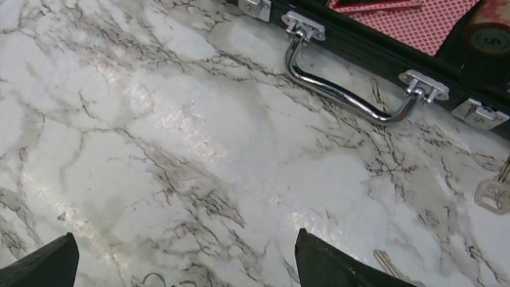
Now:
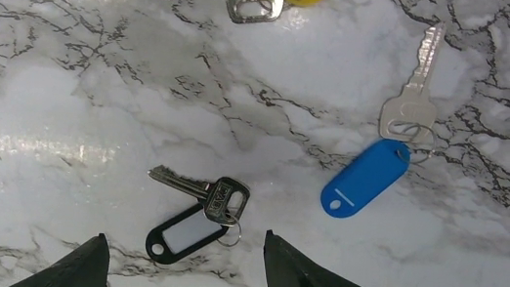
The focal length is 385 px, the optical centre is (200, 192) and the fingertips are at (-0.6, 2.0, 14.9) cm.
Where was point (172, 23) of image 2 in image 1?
[440, 183]
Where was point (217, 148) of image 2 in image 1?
[426, 263]
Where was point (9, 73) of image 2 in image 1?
[333, 152]
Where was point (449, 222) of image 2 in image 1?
out of view
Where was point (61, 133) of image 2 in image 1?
[337, 198]
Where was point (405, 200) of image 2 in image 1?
out of view
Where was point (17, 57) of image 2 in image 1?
[343, 147]
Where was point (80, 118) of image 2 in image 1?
[355, 197]
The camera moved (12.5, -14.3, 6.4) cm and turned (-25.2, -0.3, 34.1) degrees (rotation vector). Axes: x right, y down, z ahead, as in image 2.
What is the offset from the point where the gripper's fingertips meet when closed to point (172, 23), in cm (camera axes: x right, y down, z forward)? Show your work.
Same point in image 1: (440, 183)
Lens distortion: small
With the camera's turn undone = (440, 183) rotated by (25.2, 0.3, -34.1) degrees = (381, -165)
Shift in x = 381 - 172 = 209 px
Pixels from centre = 381 - 200 = 181 px
Depth = (focal length × move right - pixels from centre × move ahead) / shift = (385 × 12.5 - 181 × 6.4) / 209 = (4812.5 - 1158.4) / 209 = 3654.1 / 209 = 17.5 cm
Right of the camera = (x - centre x) × depth / focal length = (172 - 200) × 17.5 / 385 = -1.3 cm
Down from the camera = (y - centre y) × depth / focal length = (23 - 192) × 17.5 / 385 = -7.7 cm
From the fingertips = (right, down, depth) - fingertips = (-1.3, -7.7, 17.5) - (-0.6, 2.0, 14.9) = (-0.7, -9.7, 2.6) cm
If I closed now, would that point be between the fingertips? no
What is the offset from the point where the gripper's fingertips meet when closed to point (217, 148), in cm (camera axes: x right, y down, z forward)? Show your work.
Same point in image 1: (426, 263)
Lens distortion: small
With the camera's turn undone = (426, 263) rotated by (25.2, 0.3, -34.1) degrees = (399, -56)
Shift in y = -56 - 148 = -204 px
Pixels from centre = -56 - 192 = -248 px
Depth = (focal length × move down - pixels from centre × move ahead) / shift = (385 × (-14.3) - (-248) × 6.4) / (-204) = (-5505.5 - (-1587.2)) / (-204) = -3918.3 / (-204) = 19.2 cm
Right of the camera = (x - centre x) × depth / focal length = (217 - 200) × 19.2 / 385 = 0.8 cm
Down from the camera = (y - centre y) × depth / focal length = (148 - 192) × 19.2 / 385 = -2.2 cm
From the fingertips = (right, down, depth) - fingertips = (0.8, -2.2, 19.2) - (-0.6, 2.0, 14.9) = (1.4, -4.2, 4.3) cm
If I closed now, would that point be between the fingertips? no
